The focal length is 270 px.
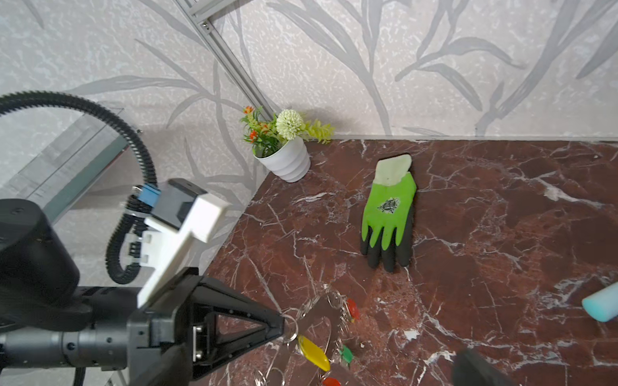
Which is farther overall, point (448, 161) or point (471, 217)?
point (448, 161)

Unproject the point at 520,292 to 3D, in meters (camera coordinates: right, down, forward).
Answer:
(0.286, 0.127, 0.347)

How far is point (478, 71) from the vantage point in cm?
46.0

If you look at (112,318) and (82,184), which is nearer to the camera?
(112,318)

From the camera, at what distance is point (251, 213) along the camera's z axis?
0.77 metres

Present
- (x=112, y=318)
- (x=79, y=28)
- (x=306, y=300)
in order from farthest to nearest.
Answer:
(x=79, y=28)
(x=306, y=300)
(x=112, y=318)

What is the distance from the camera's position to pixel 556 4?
0.35m

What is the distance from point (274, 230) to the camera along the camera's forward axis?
677 mm

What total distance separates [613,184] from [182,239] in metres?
0.55

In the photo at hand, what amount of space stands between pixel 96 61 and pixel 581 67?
86.8cm

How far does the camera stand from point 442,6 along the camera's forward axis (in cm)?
41.8

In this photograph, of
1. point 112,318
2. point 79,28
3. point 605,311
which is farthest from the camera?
point 79,28

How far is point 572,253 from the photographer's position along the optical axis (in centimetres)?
34.3

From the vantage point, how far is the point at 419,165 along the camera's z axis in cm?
56.0

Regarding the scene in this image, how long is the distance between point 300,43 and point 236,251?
49.6cm

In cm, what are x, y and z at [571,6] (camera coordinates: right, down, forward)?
(33.3, -22.0, 34.2)

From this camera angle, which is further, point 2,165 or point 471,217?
point 2,165

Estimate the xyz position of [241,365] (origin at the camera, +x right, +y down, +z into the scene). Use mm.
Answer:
(-128, 312, 503)

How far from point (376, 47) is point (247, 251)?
1.707 feet

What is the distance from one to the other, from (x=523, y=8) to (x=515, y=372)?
17.41 inches

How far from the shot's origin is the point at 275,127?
0.66 meters

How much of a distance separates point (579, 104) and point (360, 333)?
1.575 ft

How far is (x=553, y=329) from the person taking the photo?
310 millimetres
